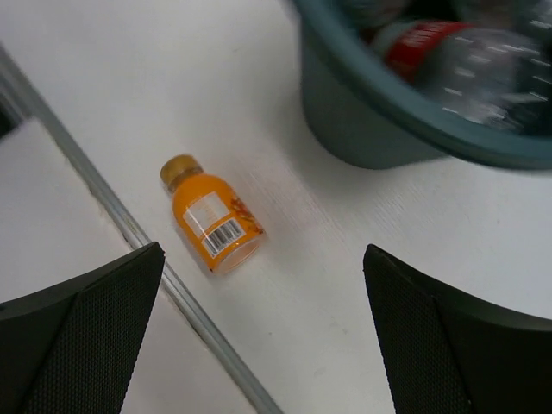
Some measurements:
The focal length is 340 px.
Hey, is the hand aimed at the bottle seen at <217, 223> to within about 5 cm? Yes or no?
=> No.
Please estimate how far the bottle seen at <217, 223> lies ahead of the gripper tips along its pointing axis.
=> 9.8 cm or so.
